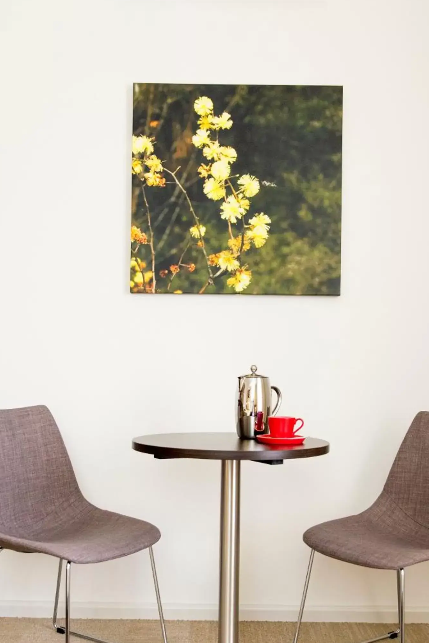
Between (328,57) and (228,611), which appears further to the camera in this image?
(328,57)

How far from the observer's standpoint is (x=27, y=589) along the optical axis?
305 cm

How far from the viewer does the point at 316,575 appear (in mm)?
3020

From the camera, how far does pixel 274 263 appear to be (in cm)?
306

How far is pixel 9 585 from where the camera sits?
10.0ft

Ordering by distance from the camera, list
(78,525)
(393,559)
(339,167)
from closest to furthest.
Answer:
(393,559) → (78,525) → (339,167)

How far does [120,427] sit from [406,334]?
1.22 meters

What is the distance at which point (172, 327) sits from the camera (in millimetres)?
3084

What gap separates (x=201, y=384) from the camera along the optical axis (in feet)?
10.1

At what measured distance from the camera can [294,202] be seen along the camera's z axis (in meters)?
3.07

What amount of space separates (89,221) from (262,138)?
2.54 ft

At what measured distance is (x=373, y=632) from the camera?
2.87 meters

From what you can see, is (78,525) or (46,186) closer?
(78,525)

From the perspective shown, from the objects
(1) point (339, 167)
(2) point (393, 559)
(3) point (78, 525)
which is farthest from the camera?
(1) point (339, 167)

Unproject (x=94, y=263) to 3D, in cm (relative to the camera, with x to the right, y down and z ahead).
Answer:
(-49, -23, 312)

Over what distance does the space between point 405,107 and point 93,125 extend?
127 cm

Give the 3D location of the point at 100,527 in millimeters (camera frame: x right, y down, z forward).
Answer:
(-387, 696, 2537)

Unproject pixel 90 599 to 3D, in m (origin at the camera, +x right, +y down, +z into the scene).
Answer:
(-0.51, 1.13, 3.04)

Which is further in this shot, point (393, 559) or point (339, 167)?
point (339, 167)

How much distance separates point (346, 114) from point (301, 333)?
2.98 feet

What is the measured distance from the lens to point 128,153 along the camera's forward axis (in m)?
3.15

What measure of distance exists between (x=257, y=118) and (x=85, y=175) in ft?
2.40

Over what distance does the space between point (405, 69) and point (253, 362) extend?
1.34 meters
